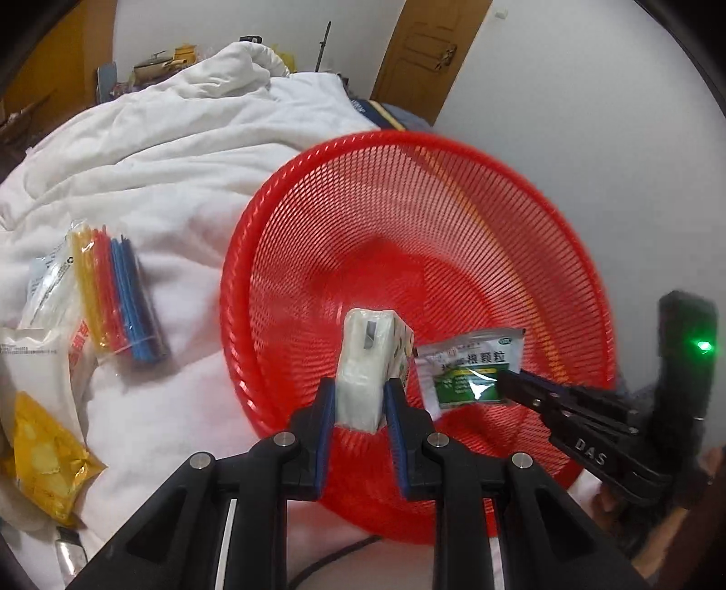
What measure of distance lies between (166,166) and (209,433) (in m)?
0.305

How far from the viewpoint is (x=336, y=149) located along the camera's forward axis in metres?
0.214

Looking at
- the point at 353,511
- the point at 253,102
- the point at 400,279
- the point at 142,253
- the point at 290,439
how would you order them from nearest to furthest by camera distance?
the point at 290,439 < the point at 353,511 < the point at 142,253 < the point at 400,279 < the point at 253,102

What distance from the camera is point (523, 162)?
41.07 inches

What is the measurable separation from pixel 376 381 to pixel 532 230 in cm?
26.1

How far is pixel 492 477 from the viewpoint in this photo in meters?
0.063

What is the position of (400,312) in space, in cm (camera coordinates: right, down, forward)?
(4.2, 0.0, 27.9)

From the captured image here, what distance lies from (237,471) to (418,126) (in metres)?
1.290

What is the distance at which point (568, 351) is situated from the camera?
230 mm

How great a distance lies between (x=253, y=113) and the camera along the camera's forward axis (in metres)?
0.359

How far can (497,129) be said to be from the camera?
43.25 inches

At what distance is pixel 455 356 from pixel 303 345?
119 millimetres

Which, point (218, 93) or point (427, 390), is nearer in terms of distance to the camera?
point (427, 390)

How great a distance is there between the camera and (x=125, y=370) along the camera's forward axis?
12.8 cm

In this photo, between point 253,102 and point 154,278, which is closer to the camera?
point 154,278

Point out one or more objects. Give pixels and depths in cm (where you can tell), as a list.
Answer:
- white duvet [182, 150]: 30.2 cm
- red mesh basket [454, 191]
- yellow packet [43, 468]
- white pouch [27, 363]
- white tissue pack [365, 363]: 11.2 cm

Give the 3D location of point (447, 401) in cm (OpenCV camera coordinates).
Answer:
(6.8, 6.9, 20.2)

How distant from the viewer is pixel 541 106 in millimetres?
824
